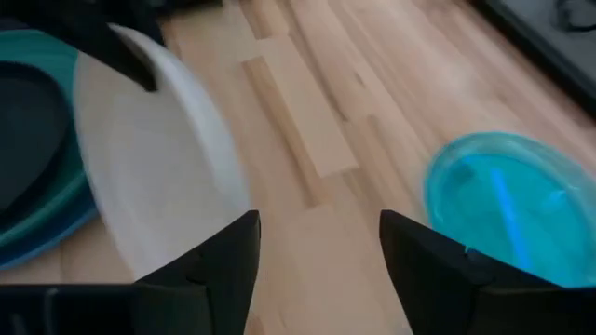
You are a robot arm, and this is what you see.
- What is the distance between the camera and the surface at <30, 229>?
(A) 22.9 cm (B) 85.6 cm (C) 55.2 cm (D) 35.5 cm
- (A) 22.9 cm
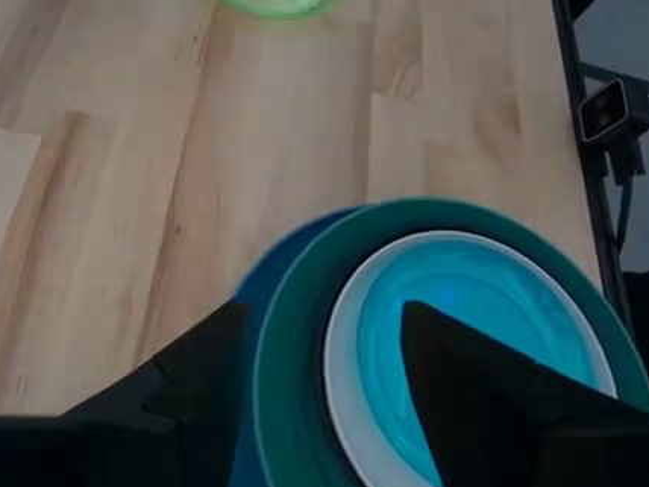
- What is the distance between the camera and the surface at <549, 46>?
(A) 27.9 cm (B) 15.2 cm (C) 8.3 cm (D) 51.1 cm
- (D) 51.1 cm
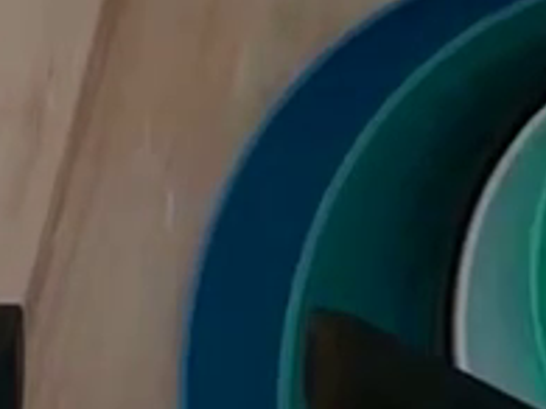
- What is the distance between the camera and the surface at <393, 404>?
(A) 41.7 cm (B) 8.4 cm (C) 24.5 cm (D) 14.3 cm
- (B) 8.4 cm
